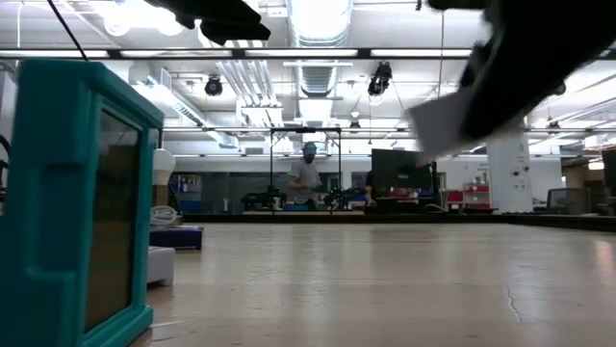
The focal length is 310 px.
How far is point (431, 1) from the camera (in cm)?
22.9
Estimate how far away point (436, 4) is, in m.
0.231
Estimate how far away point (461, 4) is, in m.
0.226
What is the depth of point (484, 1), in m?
0.218
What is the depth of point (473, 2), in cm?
22.1
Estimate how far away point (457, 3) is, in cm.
22.6
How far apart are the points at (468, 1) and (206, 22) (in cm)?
29.7
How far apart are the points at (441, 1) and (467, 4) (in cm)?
1.8
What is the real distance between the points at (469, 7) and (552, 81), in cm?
9.6
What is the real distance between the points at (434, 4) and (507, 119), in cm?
11.0
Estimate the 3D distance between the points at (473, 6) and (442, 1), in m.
0.021
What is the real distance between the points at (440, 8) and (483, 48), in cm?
4.9
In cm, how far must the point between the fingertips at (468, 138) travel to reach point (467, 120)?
1.3
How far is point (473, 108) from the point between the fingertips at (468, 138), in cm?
1.9
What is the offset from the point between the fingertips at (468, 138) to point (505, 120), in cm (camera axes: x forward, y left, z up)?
-1.5, -1.3, 0.8
